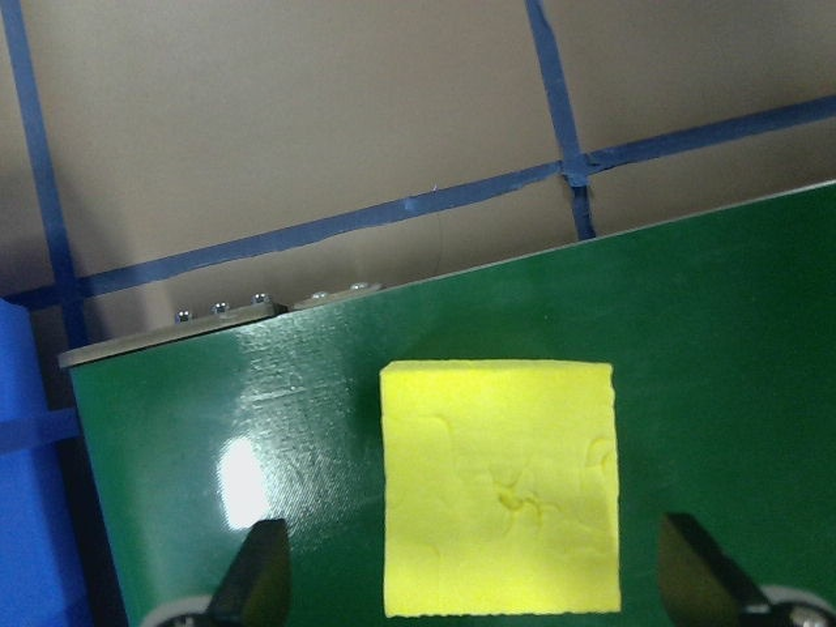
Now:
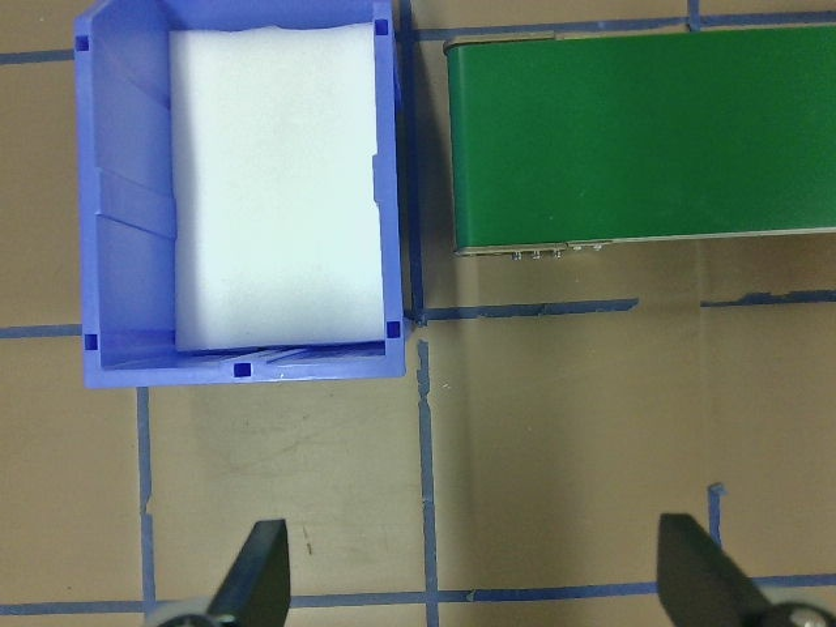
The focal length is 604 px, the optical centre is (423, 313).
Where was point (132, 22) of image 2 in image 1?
out of view
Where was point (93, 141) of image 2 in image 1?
out of view
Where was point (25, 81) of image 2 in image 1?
out of view
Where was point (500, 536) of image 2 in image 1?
out of view
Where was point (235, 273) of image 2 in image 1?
out of view
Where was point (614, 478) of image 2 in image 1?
out of view
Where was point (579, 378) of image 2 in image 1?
out of view
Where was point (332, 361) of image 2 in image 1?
out of view
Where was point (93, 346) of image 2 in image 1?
out of view
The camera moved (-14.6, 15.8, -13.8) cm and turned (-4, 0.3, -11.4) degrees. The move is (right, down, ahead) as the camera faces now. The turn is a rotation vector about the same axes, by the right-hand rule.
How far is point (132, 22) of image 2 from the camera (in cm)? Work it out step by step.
Match in image 1: out of view, so can't triangulate
Depth ≈ 45.6 cm
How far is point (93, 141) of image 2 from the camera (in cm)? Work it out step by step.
Match in image 1: out of view, so can't triangulate
Depth ≈ 40.8 cm
